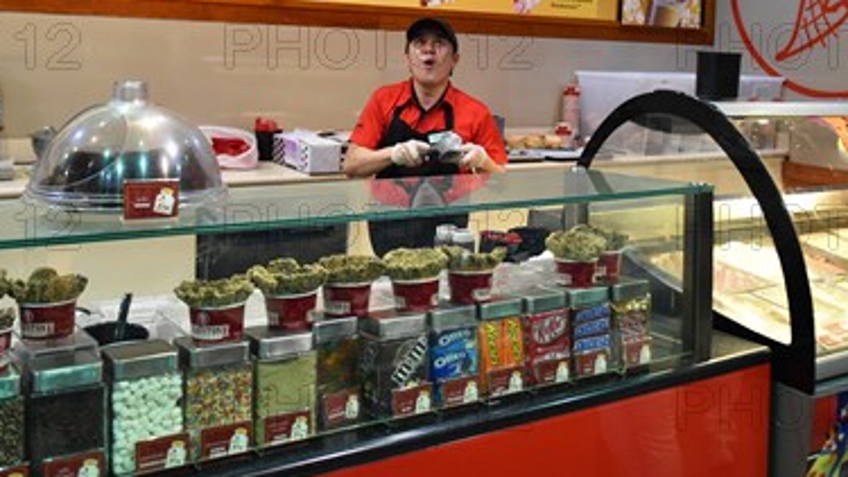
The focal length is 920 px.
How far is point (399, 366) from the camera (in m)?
1.790
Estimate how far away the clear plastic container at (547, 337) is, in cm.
199.2
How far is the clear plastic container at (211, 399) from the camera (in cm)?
160.7
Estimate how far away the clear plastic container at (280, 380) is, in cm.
167.0
